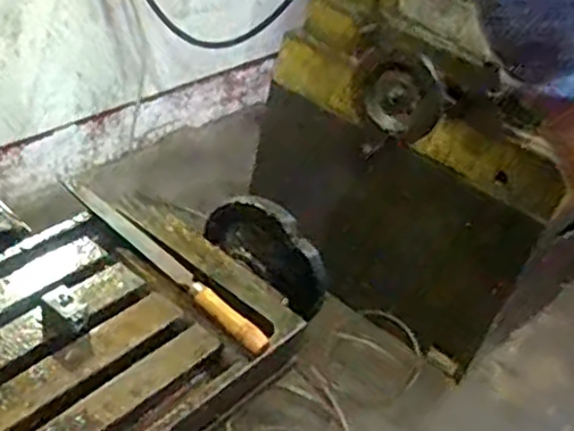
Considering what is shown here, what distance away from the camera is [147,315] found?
592 mm

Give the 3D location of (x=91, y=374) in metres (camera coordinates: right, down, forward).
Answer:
(-0.153, 0.124, 0.533)

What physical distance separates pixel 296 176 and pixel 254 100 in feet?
3.330

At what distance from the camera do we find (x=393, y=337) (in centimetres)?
185.9

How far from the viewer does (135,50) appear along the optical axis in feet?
7.053

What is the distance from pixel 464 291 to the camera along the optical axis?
180.2 centimetres

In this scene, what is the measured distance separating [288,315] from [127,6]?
1602 millimetres

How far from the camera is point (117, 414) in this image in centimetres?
50.3

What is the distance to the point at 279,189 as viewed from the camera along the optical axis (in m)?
1.758

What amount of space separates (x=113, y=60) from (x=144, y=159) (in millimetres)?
393

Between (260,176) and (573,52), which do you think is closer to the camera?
(573,52)

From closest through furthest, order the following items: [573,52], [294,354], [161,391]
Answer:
[573,52] < [161,391] < [294,354]

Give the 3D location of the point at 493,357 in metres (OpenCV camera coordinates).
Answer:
(0.498, 0.356, 1.847)

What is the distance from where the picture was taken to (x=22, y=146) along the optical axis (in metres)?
1.975

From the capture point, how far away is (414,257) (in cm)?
176.8

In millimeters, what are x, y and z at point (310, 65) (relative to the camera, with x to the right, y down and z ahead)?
(46, -358, 1778)

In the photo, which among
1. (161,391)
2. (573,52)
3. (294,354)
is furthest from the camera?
(294,354)

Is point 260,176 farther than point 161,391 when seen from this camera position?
Yes

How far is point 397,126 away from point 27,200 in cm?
126.2

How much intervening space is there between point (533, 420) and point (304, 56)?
1012mm

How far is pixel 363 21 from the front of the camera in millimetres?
1711

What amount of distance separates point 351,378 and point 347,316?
0.608ft
